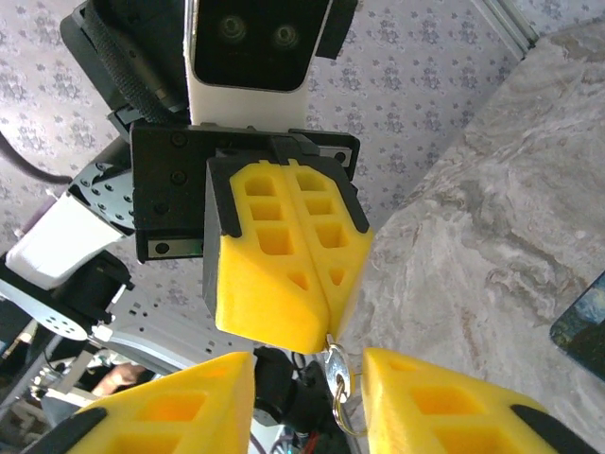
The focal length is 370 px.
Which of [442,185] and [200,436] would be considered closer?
[200,436]

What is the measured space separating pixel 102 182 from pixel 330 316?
8.20 inches

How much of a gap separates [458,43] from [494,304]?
0.57 metres

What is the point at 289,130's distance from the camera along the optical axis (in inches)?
6.23

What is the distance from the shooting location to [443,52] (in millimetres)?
751

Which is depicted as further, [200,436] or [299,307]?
[299,307]

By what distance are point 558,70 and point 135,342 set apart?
2.493 feet

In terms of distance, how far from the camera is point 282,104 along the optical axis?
0.14 meters

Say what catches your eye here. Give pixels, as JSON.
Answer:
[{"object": "key ring", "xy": [342, 402]}]

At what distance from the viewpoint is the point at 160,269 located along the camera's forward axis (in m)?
0.77

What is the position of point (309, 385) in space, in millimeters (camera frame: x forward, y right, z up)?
(601, 10, -258)

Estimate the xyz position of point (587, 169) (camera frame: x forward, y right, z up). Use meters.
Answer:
(0.444, 0.345, 0.070)

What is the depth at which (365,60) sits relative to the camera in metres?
0.73

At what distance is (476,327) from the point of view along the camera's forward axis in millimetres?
434

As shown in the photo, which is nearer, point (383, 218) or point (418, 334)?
point (418, 334)

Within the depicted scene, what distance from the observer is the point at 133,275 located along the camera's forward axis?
2.492ft

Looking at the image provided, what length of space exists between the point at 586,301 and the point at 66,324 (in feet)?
1.63

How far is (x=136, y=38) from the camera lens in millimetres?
179
